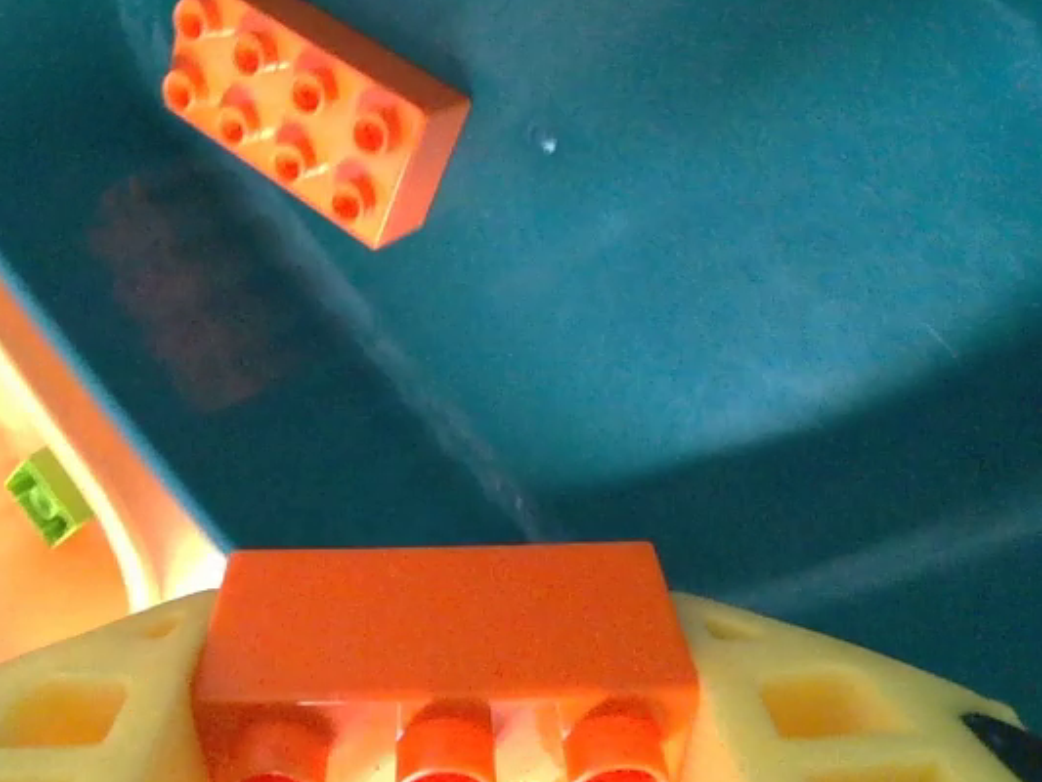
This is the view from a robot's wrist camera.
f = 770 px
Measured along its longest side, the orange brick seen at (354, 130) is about 65 millimeters.
